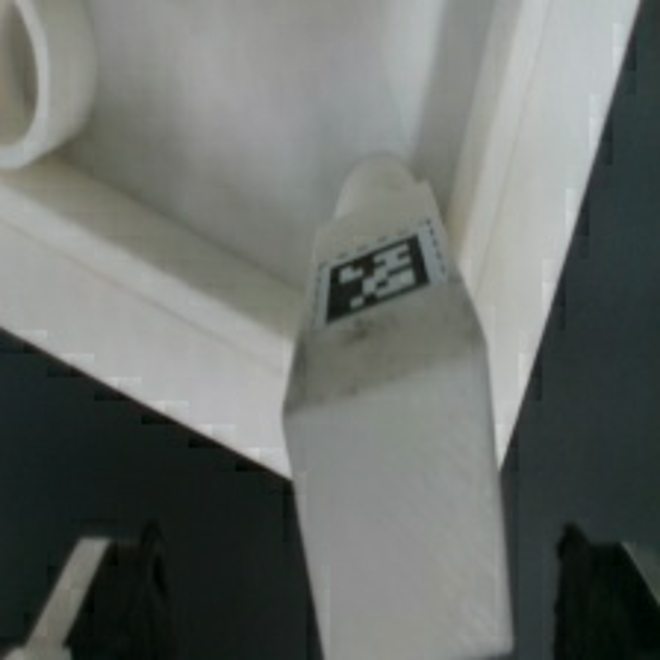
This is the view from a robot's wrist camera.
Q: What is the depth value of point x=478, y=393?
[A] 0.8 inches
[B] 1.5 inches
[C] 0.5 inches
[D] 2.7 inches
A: [D] 2.7 inches
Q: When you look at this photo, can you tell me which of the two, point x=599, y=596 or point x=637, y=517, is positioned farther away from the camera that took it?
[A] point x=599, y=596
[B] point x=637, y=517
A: [B] point x=637, y=517
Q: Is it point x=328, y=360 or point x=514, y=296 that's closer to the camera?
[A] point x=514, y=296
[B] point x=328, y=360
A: [B] point x=328, y=360
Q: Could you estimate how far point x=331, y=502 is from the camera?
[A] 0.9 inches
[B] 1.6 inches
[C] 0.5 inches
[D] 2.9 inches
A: [D] 2.9 inches
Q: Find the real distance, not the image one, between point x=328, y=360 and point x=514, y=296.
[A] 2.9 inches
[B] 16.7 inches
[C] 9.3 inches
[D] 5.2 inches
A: [A] 2.9 inches
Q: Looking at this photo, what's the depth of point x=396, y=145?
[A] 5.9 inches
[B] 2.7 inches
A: [A] 5.9 inches
